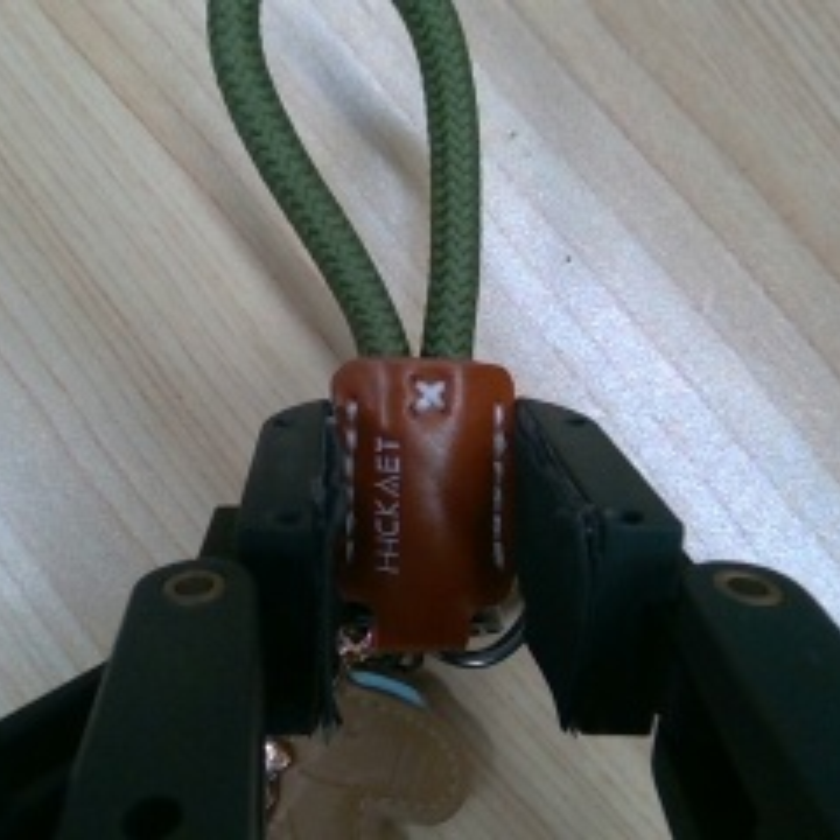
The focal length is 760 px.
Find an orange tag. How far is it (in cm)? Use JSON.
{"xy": [425, 411], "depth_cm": 8.3}
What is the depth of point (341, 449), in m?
0.086
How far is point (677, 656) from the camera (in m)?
0.068
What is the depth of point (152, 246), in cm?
13.8
